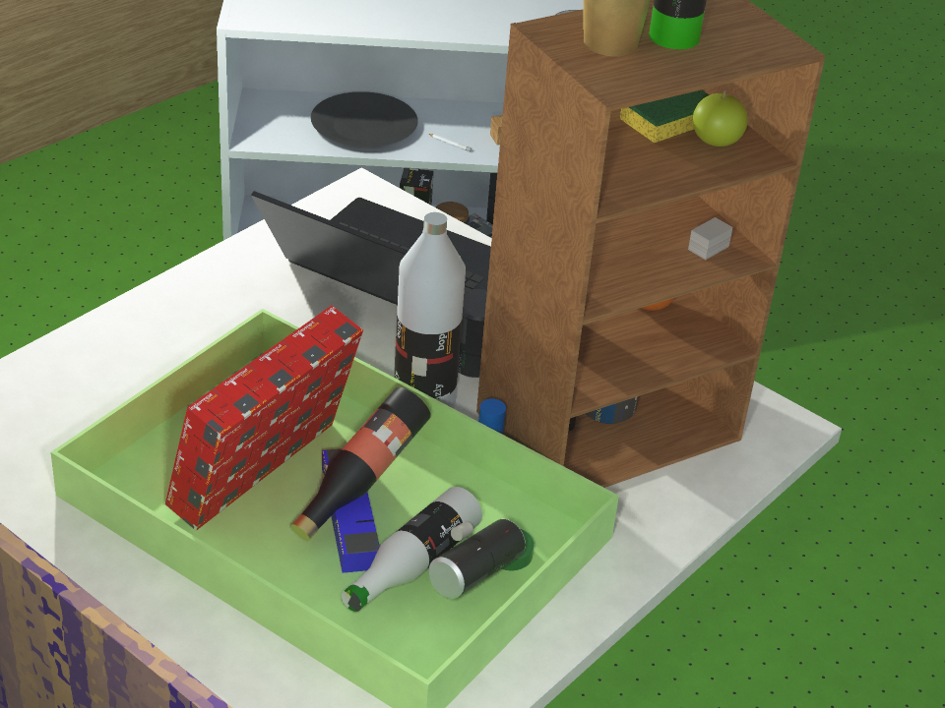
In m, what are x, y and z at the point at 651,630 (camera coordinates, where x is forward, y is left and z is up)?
(3.342, -0.354, -0.549)

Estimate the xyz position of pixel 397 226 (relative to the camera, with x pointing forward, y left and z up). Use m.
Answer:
(2.691, 0.120, 0.203)

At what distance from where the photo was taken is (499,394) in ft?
7.496

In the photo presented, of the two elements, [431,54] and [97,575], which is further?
[431,54]

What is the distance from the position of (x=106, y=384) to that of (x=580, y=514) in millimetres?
692

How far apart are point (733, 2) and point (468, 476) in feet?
2.309

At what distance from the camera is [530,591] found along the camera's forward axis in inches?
79.47

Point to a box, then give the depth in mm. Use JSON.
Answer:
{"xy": [261, 416], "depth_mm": 2074}

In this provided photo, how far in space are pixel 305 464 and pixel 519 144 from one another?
0.530m

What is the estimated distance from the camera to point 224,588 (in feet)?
6.688

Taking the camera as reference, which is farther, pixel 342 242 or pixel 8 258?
pixel 8 258

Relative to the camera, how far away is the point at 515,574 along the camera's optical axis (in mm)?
2118

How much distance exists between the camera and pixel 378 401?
7.648 feet

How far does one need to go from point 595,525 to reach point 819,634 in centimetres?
140.5

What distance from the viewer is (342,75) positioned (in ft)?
12.232

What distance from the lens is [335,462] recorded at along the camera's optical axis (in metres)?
2.128

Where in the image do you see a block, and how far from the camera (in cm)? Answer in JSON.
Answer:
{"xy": [710, 238], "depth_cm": 214.4}

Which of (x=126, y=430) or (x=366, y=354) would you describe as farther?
(x=366, y=354)

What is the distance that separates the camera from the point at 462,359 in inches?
94.72
